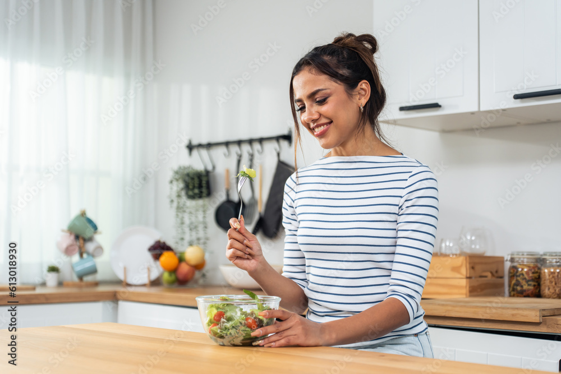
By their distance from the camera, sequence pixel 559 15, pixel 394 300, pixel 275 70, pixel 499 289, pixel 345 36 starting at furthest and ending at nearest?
1. pixel 275 70
2. pixel 499 289
3. pixel 559 15
4. pixel 345 36
5. pixel 394 300

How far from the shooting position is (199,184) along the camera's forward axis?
117 inches

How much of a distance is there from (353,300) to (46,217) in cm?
217

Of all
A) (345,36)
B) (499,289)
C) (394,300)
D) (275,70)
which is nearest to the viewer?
(394,300)

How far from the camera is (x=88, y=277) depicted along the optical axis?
2973 millimetres

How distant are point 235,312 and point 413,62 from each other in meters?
1.43

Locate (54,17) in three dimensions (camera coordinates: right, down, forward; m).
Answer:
(-1.20, -0.90, 2.94)

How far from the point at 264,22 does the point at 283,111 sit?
50 centimetres

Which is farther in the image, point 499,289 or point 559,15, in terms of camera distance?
point 499,289

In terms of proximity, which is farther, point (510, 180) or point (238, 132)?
point (238, 132)

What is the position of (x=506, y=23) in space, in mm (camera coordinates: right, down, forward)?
(749, -541, 1824)

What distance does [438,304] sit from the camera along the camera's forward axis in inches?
66.5

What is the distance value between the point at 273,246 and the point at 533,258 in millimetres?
1211

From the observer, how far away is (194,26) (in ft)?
10.5

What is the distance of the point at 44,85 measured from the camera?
2.87 metres

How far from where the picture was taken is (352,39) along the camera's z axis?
1283mm

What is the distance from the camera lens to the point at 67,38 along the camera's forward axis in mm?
2988

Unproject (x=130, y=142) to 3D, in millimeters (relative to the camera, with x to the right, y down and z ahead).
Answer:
(-874, -262, 3215)

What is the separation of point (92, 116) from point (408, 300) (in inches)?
97.0

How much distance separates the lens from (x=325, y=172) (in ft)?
4.17

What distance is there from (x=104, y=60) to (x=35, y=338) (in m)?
2.38

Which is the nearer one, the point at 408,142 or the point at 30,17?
the point at 408,142

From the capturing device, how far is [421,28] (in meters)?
2.03
